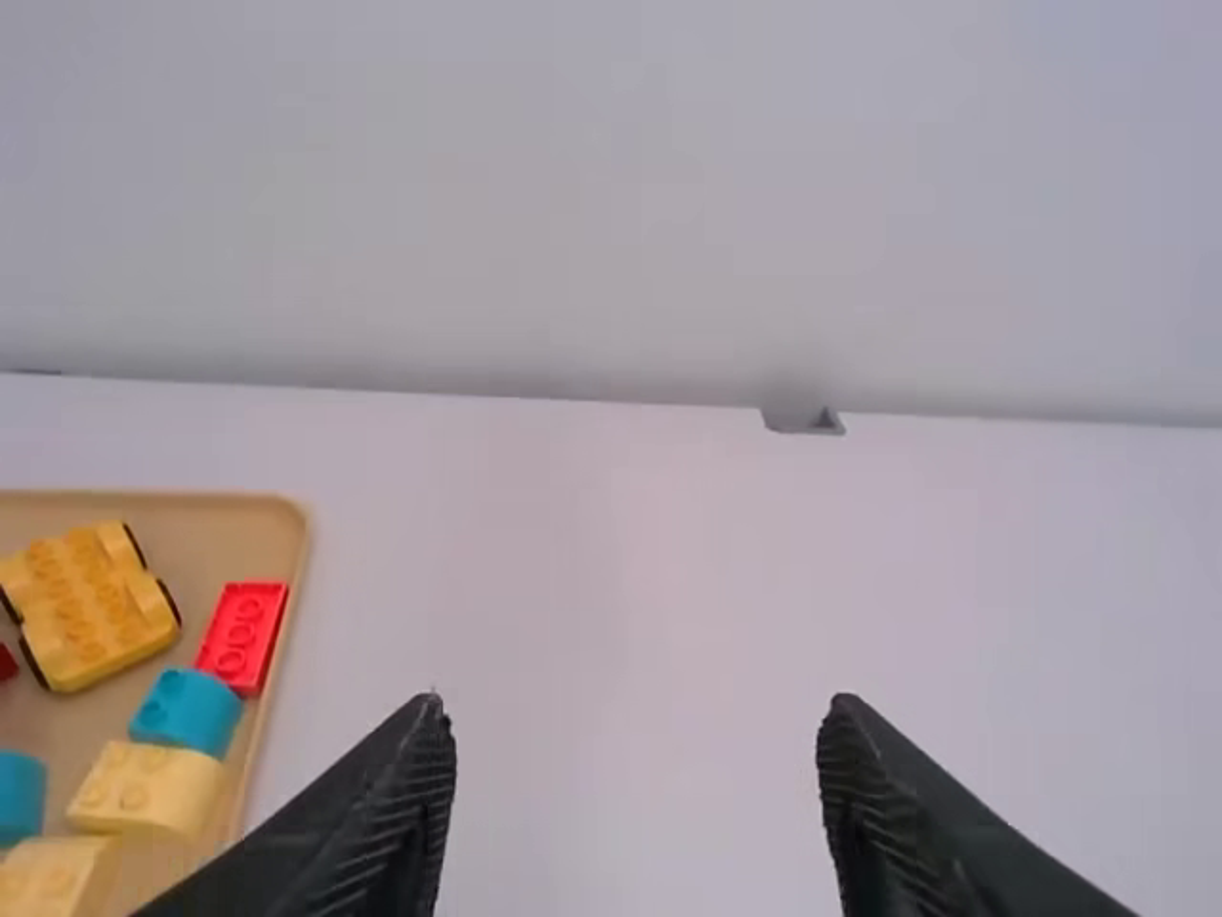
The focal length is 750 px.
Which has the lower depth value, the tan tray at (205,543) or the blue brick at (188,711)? The blue brick, it seems.
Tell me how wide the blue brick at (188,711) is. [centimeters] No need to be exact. Probably around 4 centimeters.
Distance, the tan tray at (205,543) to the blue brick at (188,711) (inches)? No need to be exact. They're about 5 inches apart.
